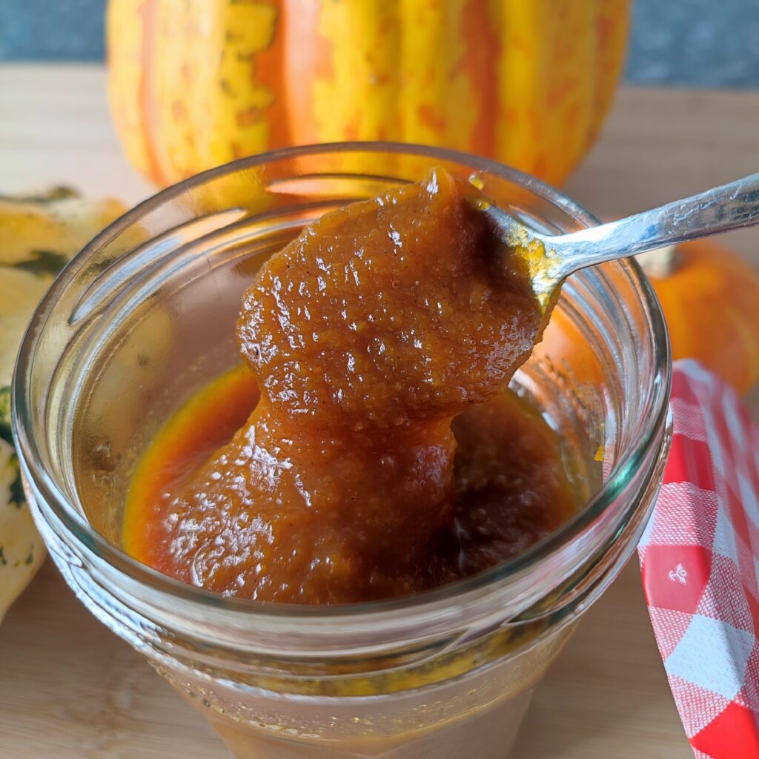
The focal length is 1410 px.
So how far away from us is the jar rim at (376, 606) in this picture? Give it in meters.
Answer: 0.159
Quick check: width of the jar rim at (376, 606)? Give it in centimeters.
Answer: 7.9
